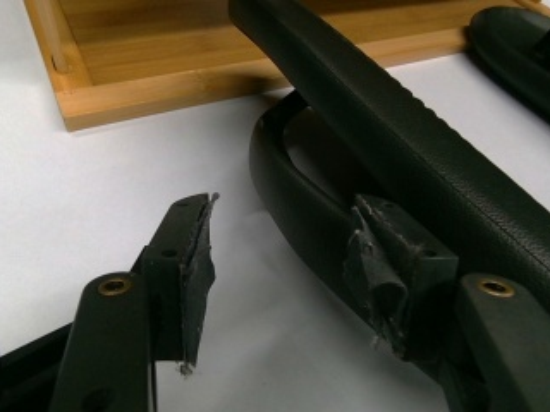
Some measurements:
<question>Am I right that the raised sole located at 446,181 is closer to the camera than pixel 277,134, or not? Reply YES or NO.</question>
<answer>YES.</answer>
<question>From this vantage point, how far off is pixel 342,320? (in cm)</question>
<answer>15.8cm.</answer>
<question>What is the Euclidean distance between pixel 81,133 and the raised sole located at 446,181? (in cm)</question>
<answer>17.0cm.</answer>
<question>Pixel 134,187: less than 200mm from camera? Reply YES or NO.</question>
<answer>YES.</answer>
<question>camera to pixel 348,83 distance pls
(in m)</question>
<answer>0.141m.</answer>
